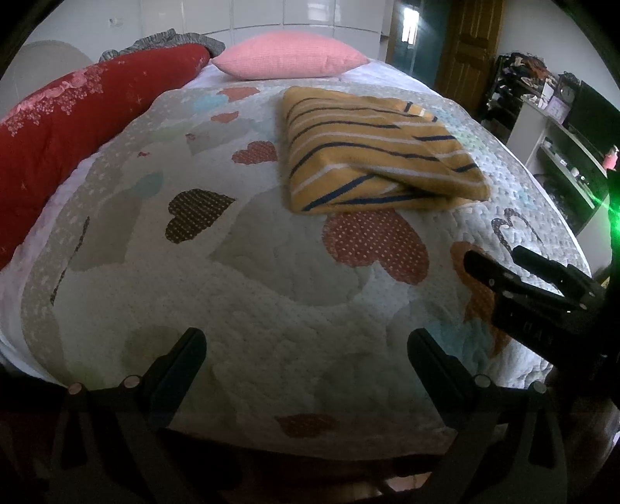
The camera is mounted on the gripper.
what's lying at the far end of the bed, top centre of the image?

It's a pink pillow.

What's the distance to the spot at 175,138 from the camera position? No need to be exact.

It's about 0.31 metres away.

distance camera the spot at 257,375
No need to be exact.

Roughly 0.13 metres from the viewpoint.

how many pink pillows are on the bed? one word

One

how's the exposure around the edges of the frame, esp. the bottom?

Dark, with heavy shadow

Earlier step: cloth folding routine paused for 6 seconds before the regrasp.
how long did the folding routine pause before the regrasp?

6 seconds

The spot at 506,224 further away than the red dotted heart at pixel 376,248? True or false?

True

